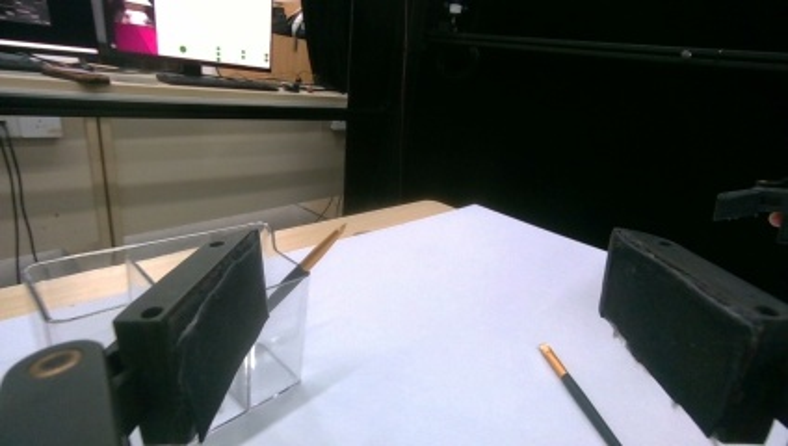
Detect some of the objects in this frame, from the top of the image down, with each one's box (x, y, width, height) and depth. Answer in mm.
- computer monitor: [93, 0, 178, 76], 1580 mm
- black keyboard: [156, 72, 123, 19], 1533 mm
- clear plastic organizer: [24, 223, 285, 208], 208 mm
- black pencil: [539, 344, 82, 102], 298 mm

